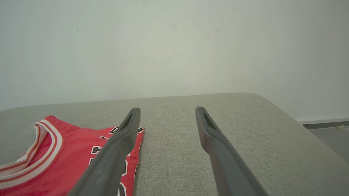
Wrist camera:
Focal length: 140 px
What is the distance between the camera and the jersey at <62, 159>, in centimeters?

20.4 cm

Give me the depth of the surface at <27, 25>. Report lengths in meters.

0.551 m

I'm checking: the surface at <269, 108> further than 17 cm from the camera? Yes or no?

yes

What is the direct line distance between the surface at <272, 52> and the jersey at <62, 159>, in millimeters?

770 mm

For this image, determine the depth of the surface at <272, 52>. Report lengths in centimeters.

59.7 cm

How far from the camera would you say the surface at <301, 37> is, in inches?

22.5 in

